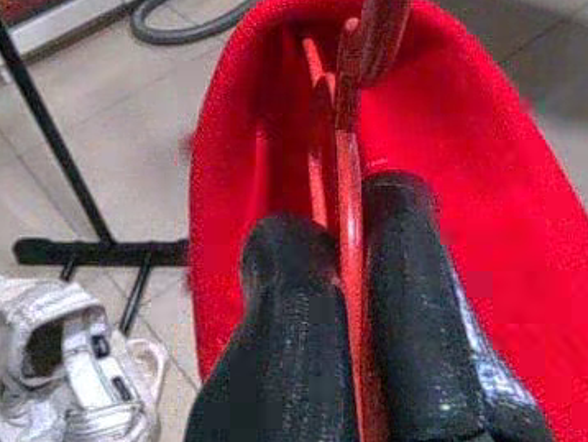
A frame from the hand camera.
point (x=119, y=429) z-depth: 82.5 centimeters
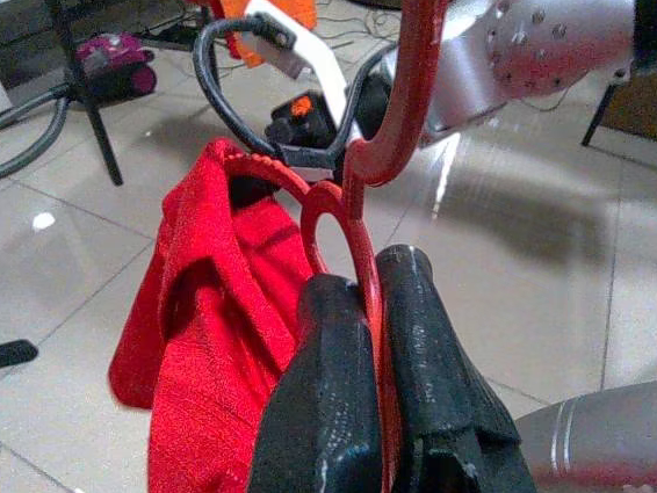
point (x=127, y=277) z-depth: 111.6 centimeters
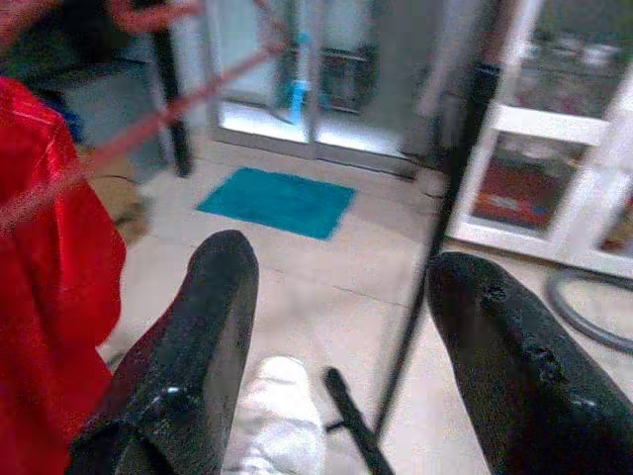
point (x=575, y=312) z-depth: 102.8 centimeters
